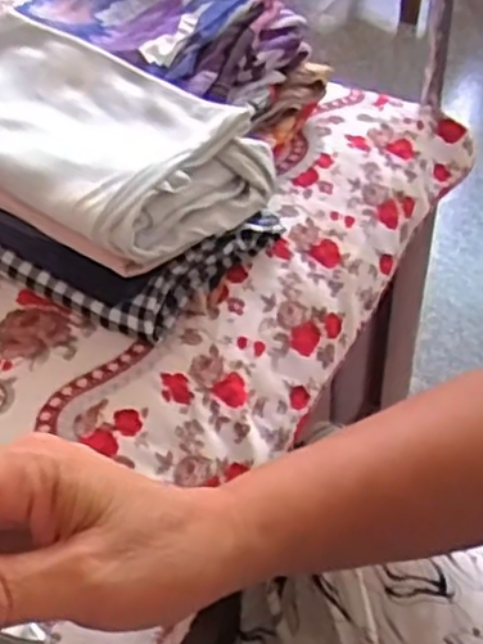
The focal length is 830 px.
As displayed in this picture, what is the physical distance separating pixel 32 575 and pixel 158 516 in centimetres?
4.3

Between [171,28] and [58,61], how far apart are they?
10.2 cm

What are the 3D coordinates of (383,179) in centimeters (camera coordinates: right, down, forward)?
(11.6, -11.7, 68.1)

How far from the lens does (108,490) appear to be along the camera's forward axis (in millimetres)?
262

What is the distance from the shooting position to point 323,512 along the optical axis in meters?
0.305

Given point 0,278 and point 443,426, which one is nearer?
point 443,426

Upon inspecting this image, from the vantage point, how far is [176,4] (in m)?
0.697

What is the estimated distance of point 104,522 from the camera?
0.842 ft

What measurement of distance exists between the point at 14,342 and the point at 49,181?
0.385 feet

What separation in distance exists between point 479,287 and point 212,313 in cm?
73.6

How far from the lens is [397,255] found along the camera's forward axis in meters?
0.676

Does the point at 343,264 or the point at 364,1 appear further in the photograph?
the point at 364,1

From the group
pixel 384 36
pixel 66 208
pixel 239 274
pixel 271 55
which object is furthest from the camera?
pixel 384 36

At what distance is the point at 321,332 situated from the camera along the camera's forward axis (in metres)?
0.616

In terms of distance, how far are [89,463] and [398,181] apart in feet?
1.600

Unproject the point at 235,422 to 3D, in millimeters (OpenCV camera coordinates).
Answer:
(-4, 67, 557)

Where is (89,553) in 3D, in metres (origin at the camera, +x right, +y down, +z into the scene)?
(-0.046, 0.069, 0.251)

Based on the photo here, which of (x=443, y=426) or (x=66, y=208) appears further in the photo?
(x=66, y=208)

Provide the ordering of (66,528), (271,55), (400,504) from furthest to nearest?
(271,55), (400,504), (66,528)

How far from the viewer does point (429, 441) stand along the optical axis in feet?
1.088

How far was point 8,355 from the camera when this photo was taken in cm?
57.7

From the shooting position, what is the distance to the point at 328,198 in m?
0.661

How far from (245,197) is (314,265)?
9.4cm
